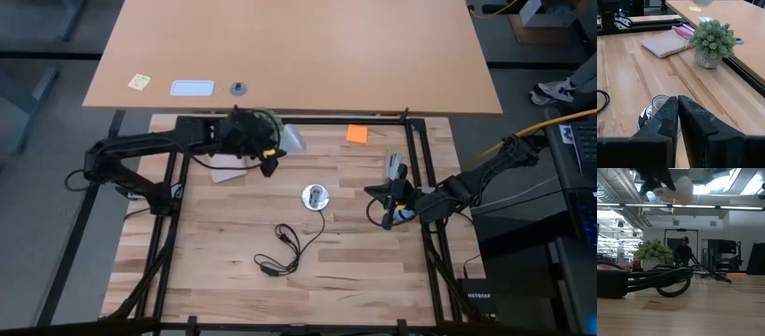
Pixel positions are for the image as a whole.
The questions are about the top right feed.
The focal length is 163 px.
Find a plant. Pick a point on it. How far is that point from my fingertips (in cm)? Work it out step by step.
Where the fingertips would meet: pixel (679, 106), depth ~ 10.9 cm
Plant: pixel (713, 38), depth ~ 47.6 cm
Ahead = object depth - fingertip depth = 47.6 - 10.9 = 36.7 cm
Right of the fingertips ~ 13.7 cm
Down from the fingertips ~ -13.4 cm
Distance = sqrt(ahead**2 + right**2 + down**2) = sqrt(36.7**2 + 13.7**2 + (-13.4)**2) = 41.4 cm
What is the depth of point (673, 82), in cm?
48.0
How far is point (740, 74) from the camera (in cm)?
53.3
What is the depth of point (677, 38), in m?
0.668
